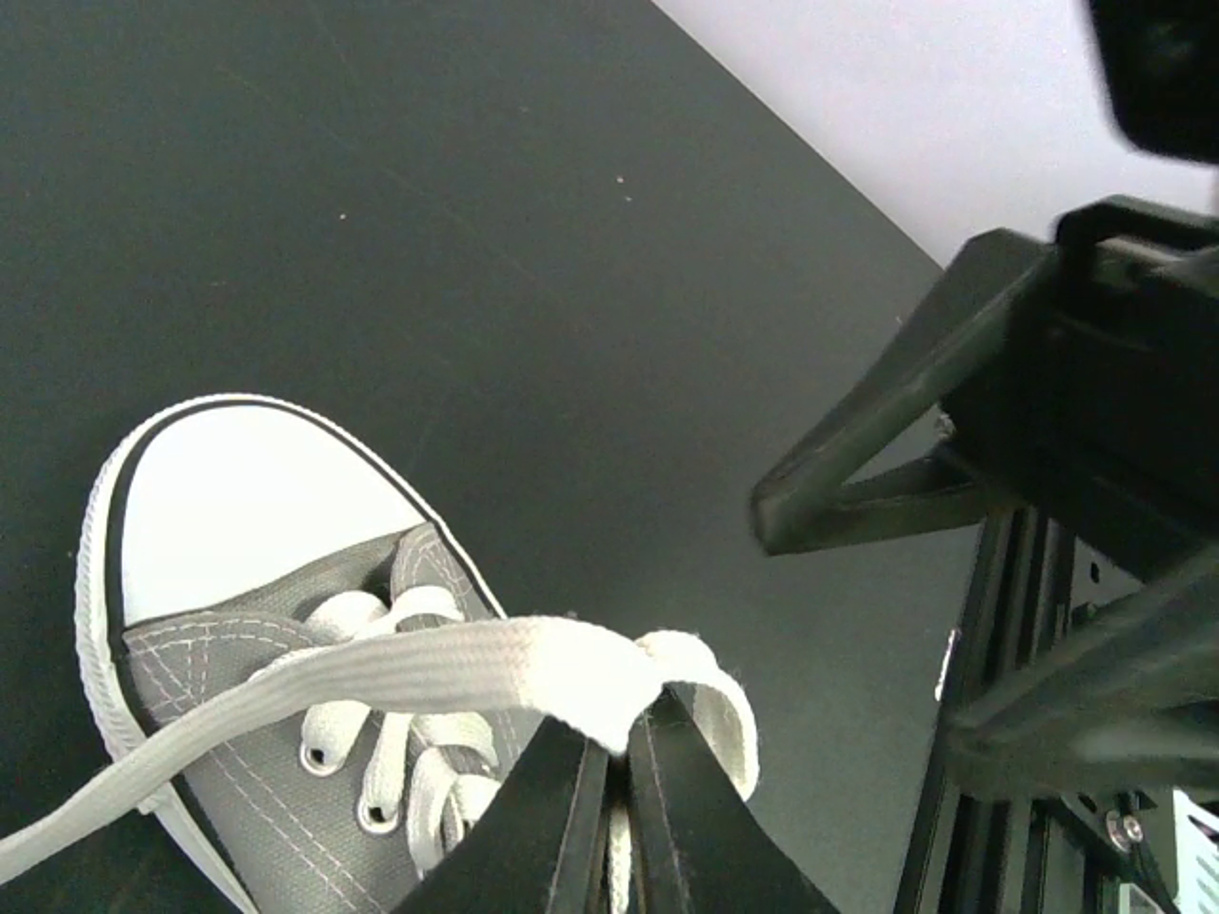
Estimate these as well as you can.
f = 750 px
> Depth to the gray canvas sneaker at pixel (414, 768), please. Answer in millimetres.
146 millimeters or so.
